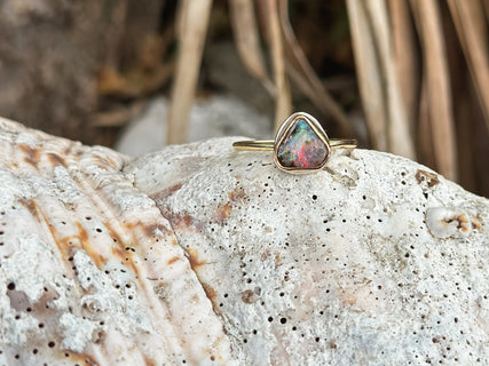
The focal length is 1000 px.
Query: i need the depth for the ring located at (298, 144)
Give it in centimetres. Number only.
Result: 15.7
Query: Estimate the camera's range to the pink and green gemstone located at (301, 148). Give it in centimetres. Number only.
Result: 15.7
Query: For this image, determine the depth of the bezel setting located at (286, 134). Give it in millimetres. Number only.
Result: 157
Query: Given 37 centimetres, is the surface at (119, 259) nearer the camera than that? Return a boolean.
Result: True
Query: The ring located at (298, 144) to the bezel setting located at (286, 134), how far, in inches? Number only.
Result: 0.1
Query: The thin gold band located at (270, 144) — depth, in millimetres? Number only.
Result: 161
